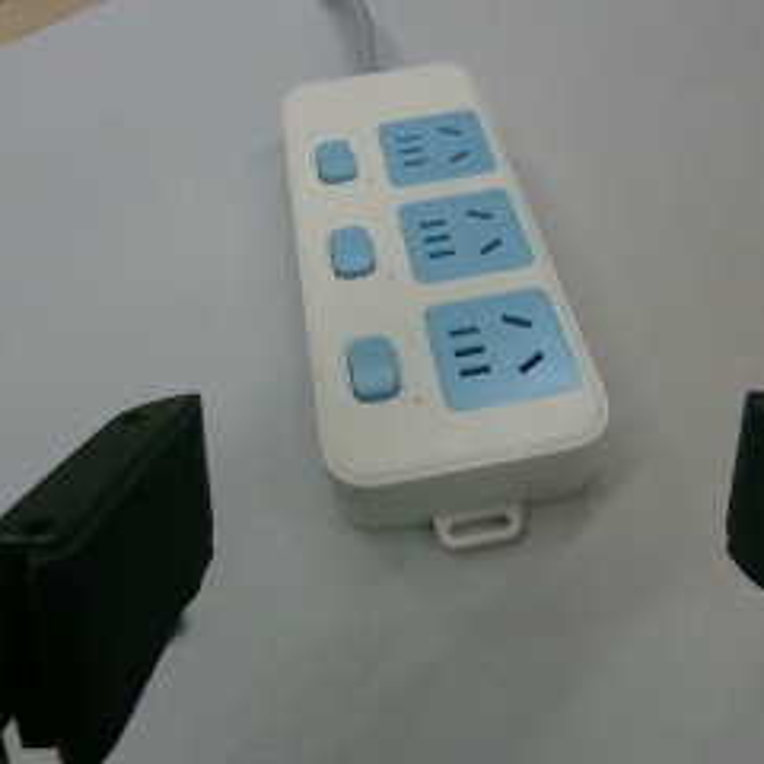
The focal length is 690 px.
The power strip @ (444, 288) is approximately 71 millimeters in width.
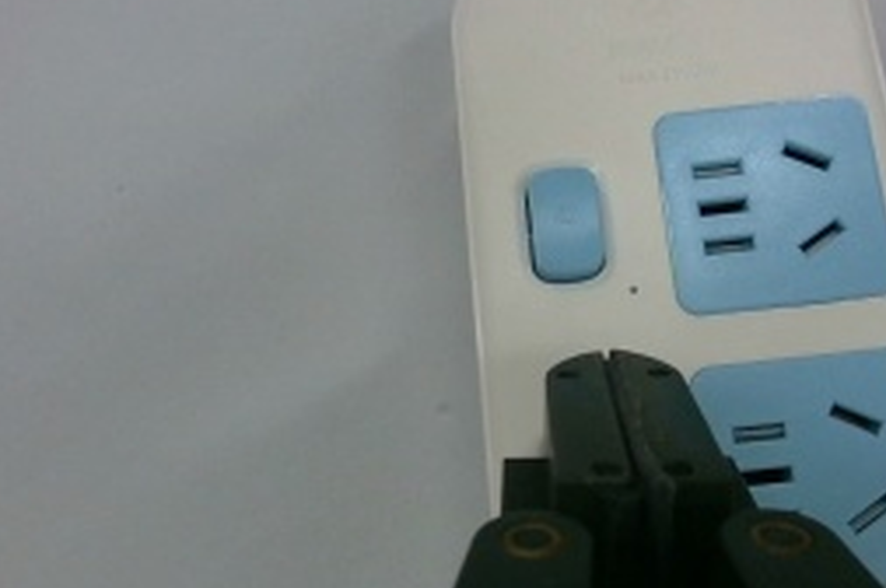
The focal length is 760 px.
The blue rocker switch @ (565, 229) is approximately 12 millimeters in width.
